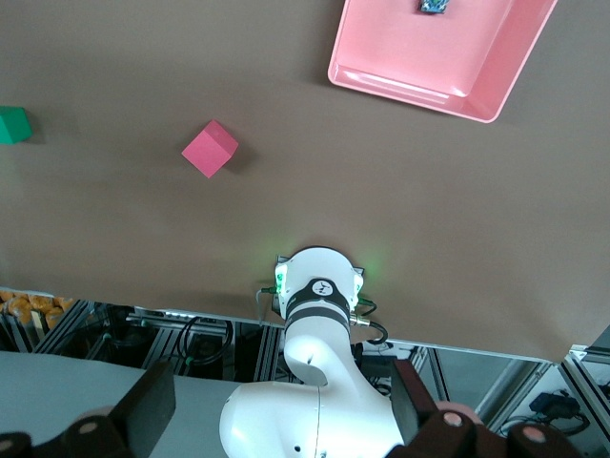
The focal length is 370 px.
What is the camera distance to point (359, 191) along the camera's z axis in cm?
69.3

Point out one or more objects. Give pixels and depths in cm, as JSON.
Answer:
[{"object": "red cube", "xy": [210, 148], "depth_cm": 59.4}, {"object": "tray", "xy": [418, 76], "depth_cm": 57.5}]

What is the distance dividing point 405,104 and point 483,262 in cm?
38.2

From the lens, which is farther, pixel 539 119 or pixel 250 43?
pixel 539 119

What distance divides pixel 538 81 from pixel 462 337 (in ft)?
1.930

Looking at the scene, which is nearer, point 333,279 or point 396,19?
point 396,19

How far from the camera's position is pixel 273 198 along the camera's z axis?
71.3 centimetres

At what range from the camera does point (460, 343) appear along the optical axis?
2.978ft

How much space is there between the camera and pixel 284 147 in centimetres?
65.5

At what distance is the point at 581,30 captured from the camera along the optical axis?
0.529m

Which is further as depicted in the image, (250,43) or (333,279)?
(333,279)

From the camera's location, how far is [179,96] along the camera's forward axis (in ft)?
2.019

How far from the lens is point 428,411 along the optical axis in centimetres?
11.2

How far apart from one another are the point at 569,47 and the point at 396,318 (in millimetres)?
607

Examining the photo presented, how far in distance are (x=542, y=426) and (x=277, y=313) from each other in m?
0.793

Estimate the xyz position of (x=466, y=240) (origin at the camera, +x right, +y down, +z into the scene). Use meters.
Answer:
(0.320, 0.021, 0.740)

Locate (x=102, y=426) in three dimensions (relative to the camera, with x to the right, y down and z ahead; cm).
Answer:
(-5.8, 5.5, 10.4)

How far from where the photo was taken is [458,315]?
2.798ft
